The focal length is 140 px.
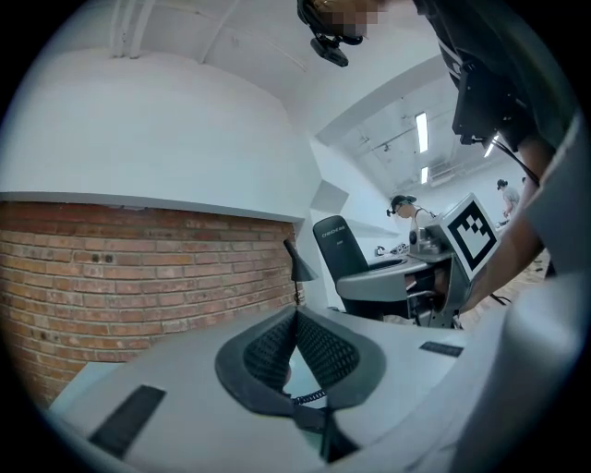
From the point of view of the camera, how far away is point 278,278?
861 mm

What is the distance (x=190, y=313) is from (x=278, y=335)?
0.682 m

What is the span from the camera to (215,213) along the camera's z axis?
0.705 m

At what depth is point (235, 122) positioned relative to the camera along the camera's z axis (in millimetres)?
797

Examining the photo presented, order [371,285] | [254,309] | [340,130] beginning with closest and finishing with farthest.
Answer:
[371,285] → [254,309] → [340,130]

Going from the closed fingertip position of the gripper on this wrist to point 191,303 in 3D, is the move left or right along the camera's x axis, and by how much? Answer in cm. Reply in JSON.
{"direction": "left", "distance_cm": 47.6}

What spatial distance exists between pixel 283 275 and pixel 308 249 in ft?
0.805

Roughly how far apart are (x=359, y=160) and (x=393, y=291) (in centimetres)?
358.3

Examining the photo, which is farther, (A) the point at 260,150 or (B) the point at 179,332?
(A) the point at 260,150

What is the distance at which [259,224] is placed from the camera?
2.888ft

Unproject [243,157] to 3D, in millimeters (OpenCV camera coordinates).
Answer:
(-318, -470, 767)

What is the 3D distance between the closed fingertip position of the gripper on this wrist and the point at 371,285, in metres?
0.071

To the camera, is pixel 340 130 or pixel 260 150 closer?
pixel 260 150

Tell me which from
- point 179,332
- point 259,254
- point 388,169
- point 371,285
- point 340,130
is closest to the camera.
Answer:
point 371,285

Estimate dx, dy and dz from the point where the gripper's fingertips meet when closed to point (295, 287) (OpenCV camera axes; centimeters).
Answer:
(-0.3, 26.3, 67.8)

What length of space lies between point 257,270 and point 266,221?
0.331 meters

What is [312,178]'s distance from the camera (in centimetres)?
94.2

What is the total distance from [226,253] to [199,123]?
80.1cm

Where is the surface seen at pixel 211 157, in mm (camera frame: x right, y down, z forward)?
(-446, -406, 621)

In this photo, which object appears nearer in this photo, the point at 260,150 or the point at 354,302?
the point at 354,302

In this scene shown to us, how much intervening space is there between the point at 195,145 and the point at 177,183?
262 mm

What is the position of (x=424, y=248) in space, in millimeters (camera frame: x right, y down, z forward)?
(152, 17, 129)

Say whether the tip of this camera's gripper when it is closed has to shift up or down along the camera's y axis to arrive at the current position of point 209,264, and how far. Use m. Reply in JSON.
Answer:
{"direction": "down", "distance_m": 0.098}

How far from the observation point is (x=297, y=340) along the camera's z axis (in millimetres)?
95

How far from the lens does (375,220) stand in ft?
7.600

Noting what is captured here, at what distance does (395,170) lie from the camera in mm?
3334

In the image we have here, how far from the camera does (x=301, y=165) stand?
3.338ft
